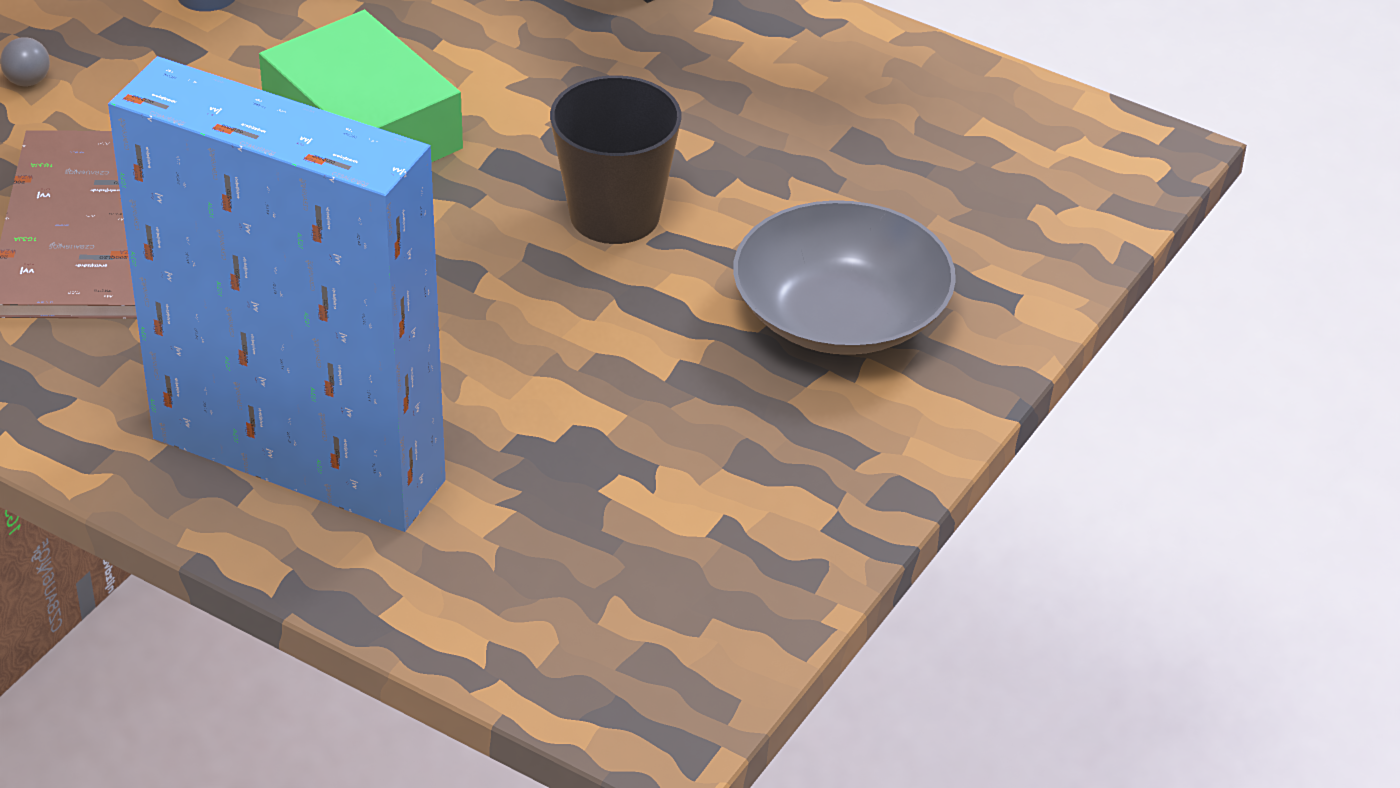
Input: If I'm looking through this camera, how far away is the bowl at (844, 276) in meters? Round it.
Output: 2.1 m.
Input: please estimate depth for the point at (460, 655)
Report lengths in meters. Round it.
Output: 1.8 m.
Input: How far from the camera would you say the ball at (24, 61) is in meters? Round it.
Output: 2.2 m.
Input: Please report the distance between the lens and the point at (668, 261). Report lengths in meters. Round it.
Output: 2.1 m.
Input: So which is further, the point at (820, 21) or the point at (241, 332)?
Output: The point at (820, 21).
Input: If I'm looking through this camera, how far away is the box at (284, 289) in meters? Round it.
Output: 1.8 m.
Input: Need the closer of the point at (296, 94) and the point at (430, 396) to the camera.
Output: The point at (430, 396).
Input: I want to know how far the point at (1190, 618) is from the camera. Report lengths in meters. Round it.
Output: 3.0 m.
